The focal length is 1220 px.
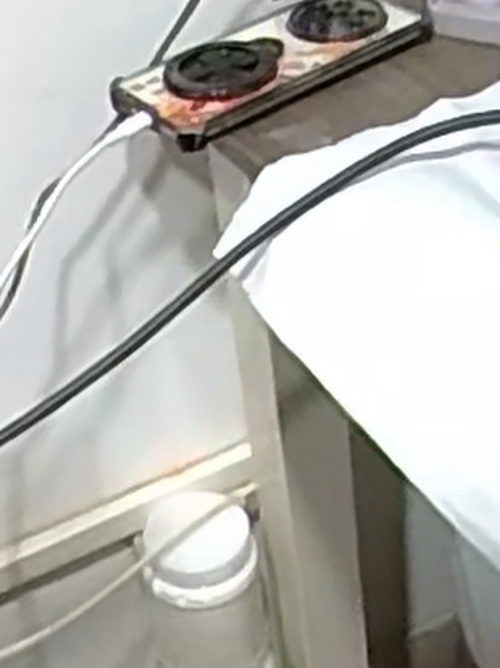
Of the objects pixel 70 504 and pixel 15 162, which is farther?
pixel 70 504

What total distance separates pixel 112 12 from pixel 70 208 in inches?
4.47

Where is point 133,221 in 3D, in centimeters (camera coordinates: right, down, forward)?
(-7.2, -6.9, 74.6)

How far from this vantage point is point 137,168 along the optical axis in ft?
2.33

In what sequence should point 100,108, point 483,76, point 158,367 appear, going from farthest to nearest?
point 158,367, point 100,108, point 483,76

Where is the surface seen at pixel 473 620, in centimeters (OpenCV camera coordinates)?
(15.2, 19.5, 85.5)

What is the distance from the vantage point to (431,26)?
2.122 feet

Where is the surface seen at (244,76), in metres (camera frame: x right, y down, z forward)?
(-0.003, -0.132, 0.618)

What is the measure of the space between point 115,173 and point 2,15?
0.12 metres

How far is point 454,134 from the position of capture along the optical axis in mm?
556

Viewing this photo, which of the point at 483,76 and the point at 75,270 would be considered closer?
the point at 483,76

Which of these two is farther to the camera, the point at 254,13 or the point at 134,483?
the point at 134,483

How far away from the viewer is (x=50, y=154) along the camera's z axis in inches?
27.79

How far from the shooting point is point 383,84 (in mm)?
629

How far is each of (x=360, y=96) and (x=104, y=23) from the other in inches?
5.63

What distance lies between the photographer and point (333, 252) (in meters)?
0.54

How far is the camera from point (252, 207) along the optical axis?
1.915 ft

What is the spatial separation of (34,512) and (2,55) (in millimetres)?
319

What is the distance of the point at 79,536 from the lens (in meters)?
0.84

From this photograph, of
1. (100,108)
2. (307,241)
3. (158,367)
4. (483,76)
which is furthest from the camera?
(158,367)

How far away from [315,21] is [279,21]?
2.0 centimetres

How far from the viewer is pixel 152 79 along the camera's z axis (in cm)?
62.4

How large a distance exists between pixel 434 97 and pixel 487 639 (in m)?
0.42
